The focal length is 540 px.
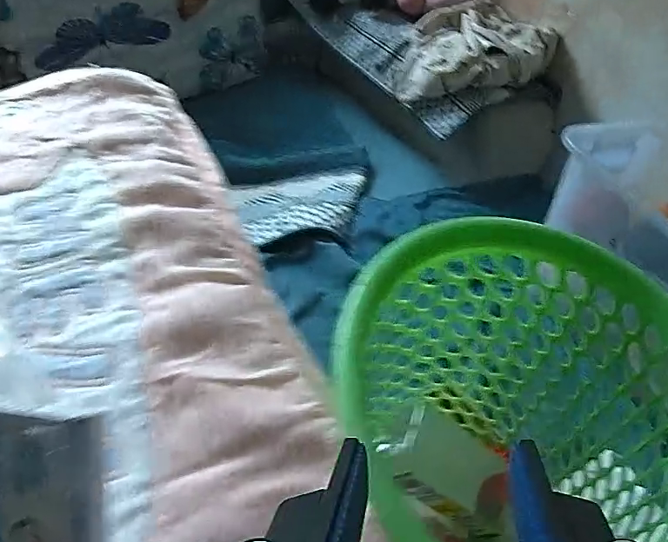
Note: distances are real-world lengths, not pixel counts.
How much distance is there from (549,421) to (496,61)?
0.65 metres

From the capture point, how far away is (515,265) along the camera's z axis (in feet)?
1.13

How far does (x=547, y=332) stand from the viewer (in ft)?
1.22

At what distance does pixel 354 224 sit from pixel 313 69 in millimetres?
612

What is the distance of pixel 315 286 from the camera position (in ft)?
2.27

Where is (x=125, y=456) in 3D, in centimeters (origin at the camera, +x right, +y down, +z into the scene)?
(-8.7, 7.2, 19.7)

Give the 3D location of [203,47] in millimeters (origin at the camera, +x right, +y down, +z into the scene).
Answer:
(-283, -462, 1024)

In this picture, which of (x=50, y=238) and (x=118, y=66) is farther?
(x=118, y=66)

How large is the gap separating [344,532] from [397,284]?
0.21m

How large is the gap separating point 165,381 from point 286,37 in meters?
1.14

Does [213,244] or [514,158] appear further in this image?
[514,158]

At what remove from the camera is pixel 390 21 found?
101.9 centimetres

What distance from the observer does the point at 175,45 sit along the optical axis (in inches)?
38.70

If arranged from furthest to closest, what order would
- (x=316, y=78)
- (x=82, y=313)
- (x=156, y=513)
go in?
(x=316, y=78), (x=82, y=313), (x=156, y=513)

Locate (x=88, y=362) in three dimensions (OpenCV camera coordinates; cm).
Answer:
(-11.5, 3.9, 22.7)

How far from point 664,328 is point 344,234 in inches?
19.84

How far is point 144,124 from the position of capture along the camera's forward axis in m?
0.37

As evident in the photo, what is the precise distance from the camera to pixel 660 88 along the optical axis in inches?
29.33

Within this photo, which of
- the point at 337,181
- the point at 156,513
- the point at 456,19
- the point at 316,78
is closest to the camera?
the point at 156,513

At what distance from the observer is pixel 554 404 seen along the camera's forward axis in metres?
0.40

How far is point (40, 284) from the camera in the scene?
256mm

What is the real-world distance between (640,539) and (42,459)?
1.175 ft

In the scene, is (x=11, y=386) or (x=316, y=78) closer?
(x=11, y=386)
